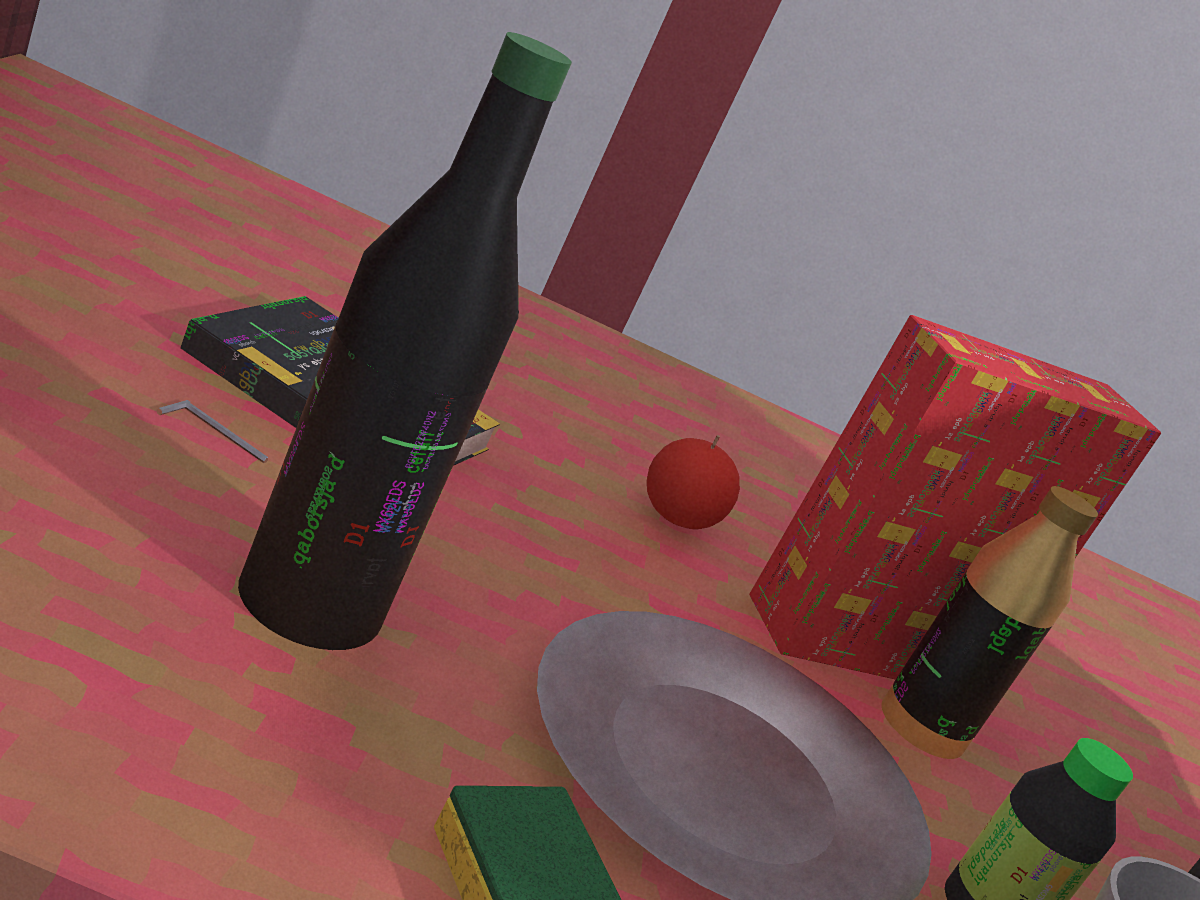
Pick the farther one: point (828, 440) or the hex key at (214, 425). Point (828, 440).
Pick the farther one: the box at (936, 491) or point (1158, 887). The box at (936, 491).
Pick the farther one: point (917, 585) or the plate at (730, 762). Point (917, 585).
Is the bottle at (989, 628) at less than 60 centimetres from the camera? Nope.
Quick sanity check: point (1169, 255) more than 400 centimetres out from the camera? Nope.
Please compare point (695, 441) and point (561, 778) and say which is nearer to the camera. Point (561, 778).
